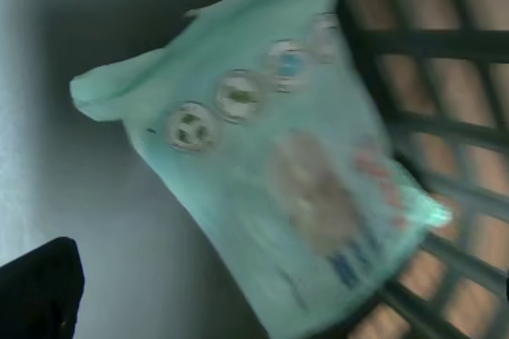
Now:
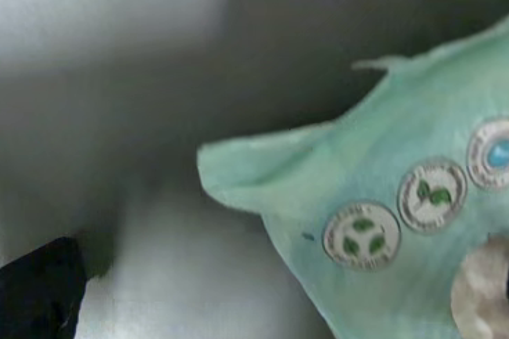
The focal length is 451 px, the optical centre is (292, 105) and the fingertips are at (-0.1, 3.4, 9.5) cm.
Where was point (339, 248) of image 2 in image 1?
[174, 137]
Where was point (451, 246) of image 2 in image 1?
[260, 133]
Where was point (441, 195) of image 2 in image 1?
[246, 96]
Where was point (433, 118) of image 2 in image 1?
[235, 44]
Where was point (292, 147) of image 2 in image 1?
[137, 69]
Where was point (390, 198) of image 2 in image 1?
[207, 100]
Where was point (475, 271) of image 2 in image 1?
[284, 153]
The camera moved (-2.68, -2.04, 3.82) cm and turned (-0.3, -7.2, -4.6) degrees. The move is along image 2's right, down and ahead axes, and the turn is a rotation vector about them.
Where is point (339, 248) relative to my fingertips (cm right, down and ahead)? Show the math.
In image 1: (174, 137)
Lens distortion: small
Without the rotation = (174, 137) rotated by (0.3, 7.2, 4.6) degrees = (231, 127)
Shift in y = 127 - 248 = -121 px
Pixels from centre = 127 - 105 = 22 px
Depth = (focal length * move down - pixels from centre * move ahead) / shift = (451 * (-2.04) - 22 * 3.82) / (-121) = (-920.04 - 84.04) / (-121) = -1004.08 / (-121) = 8.3 cm
Right of the camera = (x - centre x) * depth / focal length = (339 - 292) * 8.3 / 451 = 0.9 cm
Down from the camera = (y - centre y) * depth / focal length = (248 - 105) * 8.3 / 451 = 2.6 cm
Offset = (right, down, depth) - fingertips = (0.9, 2.6, 8.3) - (-0.1, 3.4, 9.5) = (1.0, -0.8, -1.2) cm
If I closed now, would that point be between the fingertips? maybe
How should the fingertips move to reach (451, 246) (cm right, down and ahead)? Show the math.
In image 1: (260, 133)
Lens distortion: small
Without the rotation = (260, 133) rotated by (0.3, 7.2, 4.6) degrees = (315, 130)
Shift in x = 315 - 451 = -136 px
Pixels from centre = 315 - 292 = 23 px
Depth = (focal length * move right - pixels from centre * move ahead) / shift = (451 * (-2.68) - 23 * 3.82) / (-136) = (-1208.68 - 87.86) / (-136) = -1296.54 / (-136) = 9.5 cm
Right of the camera = (x - centre x) * depth / focal length = (451 - 292) * 9.5 / 451 = 3.3 cm
Down from the camera = (y - centre y) * depth / focal length = (246 - 105) * 9.5 / 451 = 3.0 cm
Offset = (right, down, depth) - fingertips = (3.3, 3.0, 9.5) - (-0.1, 3.4, 9.5) = (3.4, -0.4, 0.0) cm
If I closed now, would that point be between the fingertips? maybe
